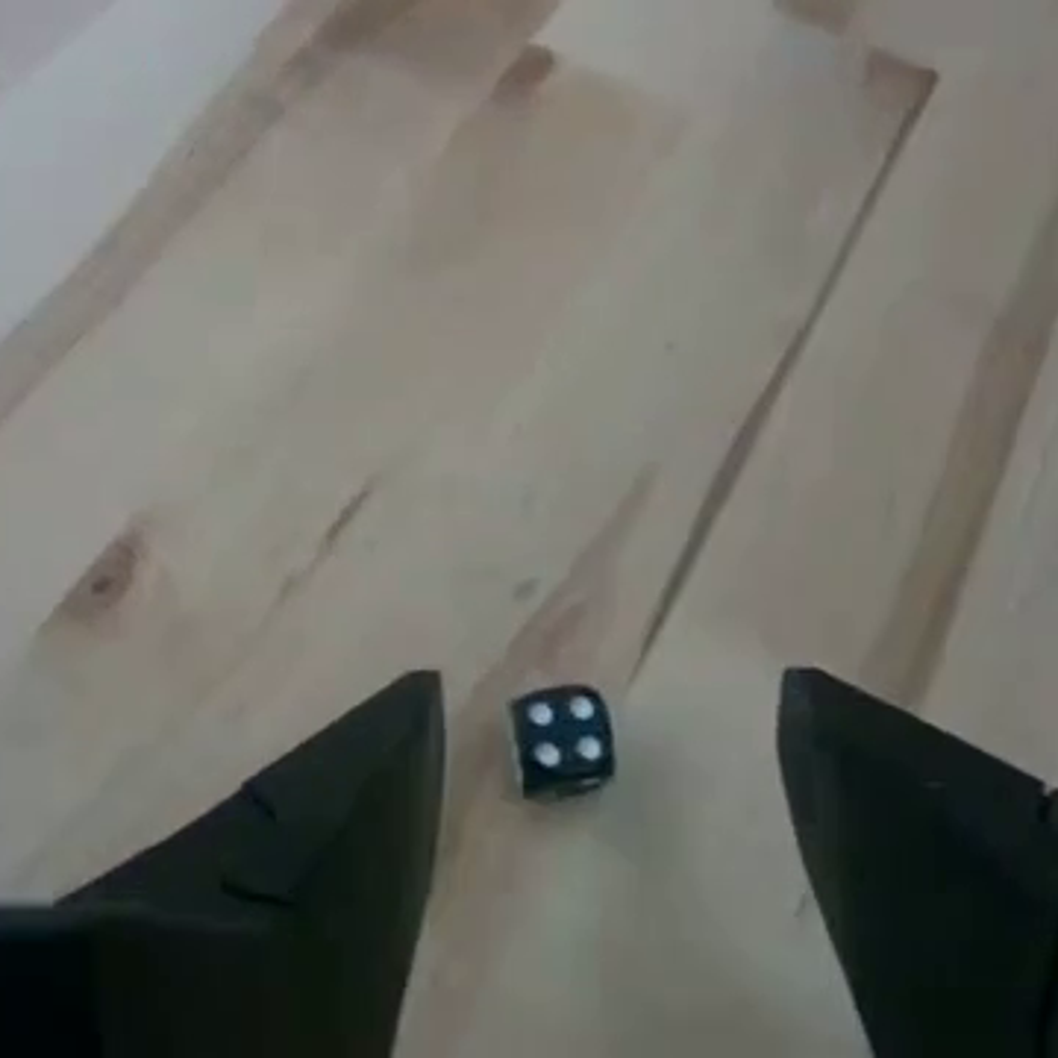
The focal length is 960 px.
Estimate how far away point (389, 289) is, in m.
0.19
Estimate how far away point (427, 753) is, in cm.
9.2
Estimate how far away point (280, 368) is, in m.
0.18
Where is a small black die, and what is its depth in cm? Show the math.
Pixel: (568, 745)
Endpoints: (556, 689), (570, 794)
Size in pixels = √((570 − 556)² + (794 − 689)²) = 106 px
True size ≈ 1.6 cm
Depth = focal length × true size / size in pixels = 960 × 1.6 / 106 = 14.5 cm
